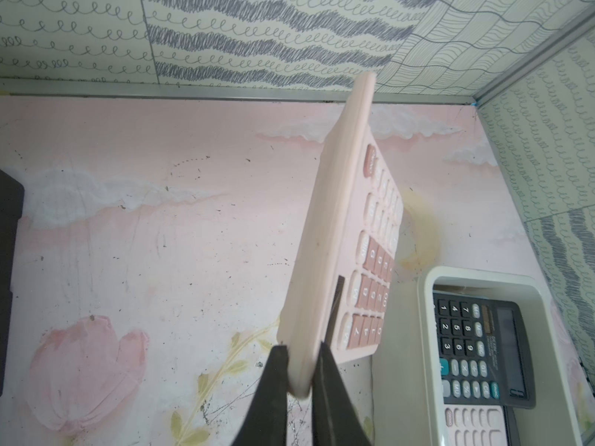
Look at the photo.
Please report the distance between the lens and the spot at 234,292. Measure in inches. Roughly 13.7 in.
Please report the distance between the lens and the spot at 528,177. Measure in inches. Roughly 25.3 in.
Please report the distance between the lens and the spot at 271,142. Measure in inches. Roughly 16.8 in.
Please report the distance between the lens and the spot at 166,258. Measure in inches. Roughly 13.0 in.
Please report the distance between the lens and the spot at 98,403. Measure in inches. Roughly 10.9 in.
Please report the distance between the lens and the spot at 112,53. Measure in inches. Roughly 13.3 in.
